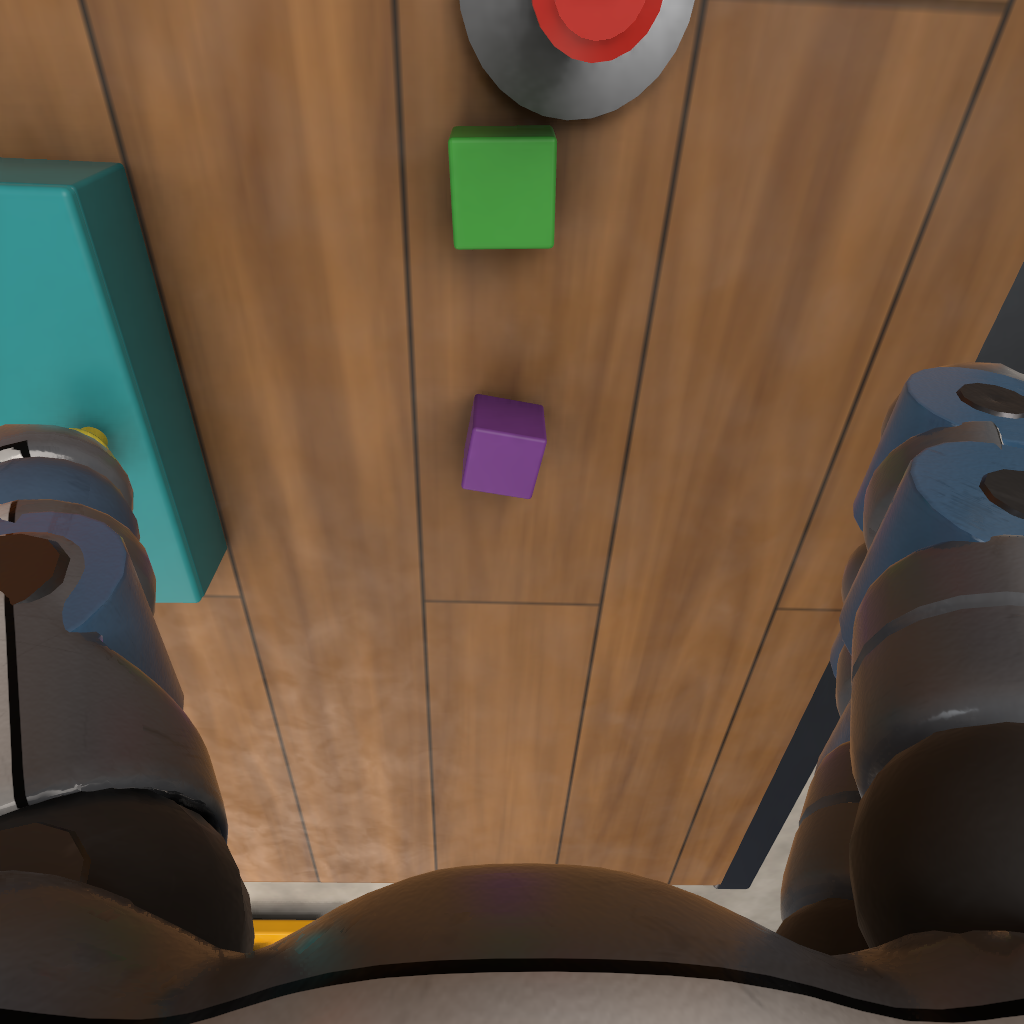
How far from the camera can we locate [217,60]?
277 mm

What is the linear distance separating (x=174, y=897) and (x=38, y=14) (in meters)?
0.347

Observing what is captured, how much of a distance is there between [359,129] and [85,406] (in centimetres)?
17.4

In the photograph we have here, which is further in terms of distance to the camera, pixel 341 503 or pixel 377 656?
pixel 377 656

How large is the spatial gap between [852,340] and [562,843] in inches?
20.70

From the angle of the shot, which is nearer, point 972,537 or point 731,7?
point 972,537

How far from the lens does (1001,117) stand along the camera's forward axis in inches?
11.53

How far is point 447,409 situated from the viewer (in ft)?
1.229

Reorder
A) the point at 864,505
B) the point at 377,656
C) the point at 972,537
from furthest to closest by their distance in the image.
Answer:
the point at 377,656, the point at 864,505, the point at 972,537

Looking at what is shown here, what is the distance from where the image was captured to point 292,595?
0.458m

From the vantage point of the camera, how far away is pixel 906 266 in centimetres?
33.1

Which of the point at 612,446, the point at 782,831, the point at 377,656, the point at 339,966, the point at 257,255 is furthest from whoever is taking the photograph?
the point at 782,831

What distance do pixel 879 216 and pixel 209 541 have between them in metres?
0.387

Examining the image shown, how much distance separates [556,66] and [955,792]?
0.976 ft

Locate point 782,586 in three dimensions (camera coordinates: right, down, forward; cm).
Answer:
(18.0, 5.0, 45.9)

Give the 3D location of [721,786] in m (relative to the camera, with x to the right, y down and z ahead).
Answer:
(0.184, 0.241, 0.605)

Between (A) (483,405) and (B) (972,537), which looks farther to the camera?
(A) (483,405)

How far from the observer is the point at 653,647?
0.494m

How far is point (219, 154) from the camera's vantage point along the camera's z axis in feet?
0.977

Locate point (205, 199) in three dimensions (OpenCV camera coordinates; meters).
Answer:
(-0.137, -0.140, 0.309)

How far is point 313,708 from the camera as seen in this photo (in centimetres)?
53.1

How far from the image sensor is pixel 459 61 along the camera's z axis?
0.278 m

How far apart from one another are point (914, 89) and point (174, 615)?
50.1 centimetres
